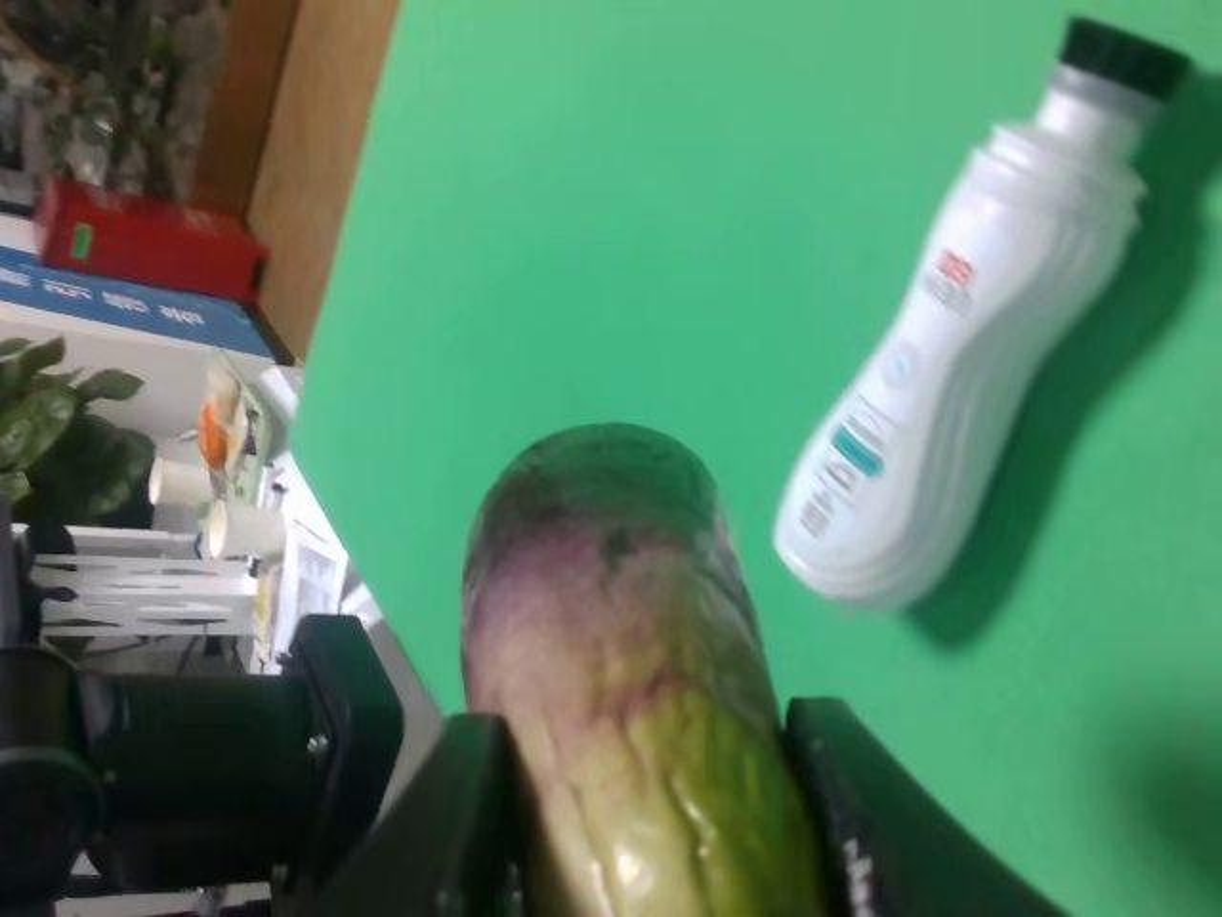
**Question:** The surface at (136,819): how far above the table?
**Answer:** Its height is 11.9 cm.

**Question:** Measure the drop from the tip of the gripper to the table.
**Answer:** I'd estimate 16.9 cm.

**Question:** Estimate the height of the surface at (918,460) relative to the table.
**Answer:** Its height is 3.4 cm.

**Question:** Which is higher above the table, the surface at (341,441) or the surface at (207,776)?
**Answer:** It's the surface at (207,776).

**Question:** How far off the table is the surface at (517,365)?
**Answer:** Its height is 0.0 cm.

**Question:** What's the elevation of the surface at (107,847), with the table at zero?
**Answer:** Its height is 12.7 cm.

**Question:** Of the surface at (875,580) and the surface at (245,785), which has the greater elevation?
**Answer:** The surface at (245,785) is higher.

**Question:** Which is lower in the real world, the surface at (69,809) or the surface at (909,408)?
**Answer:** The surface at (909,408) is lower.

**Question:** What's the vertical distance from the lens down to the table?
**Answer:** The camera is at 24.4 cm.

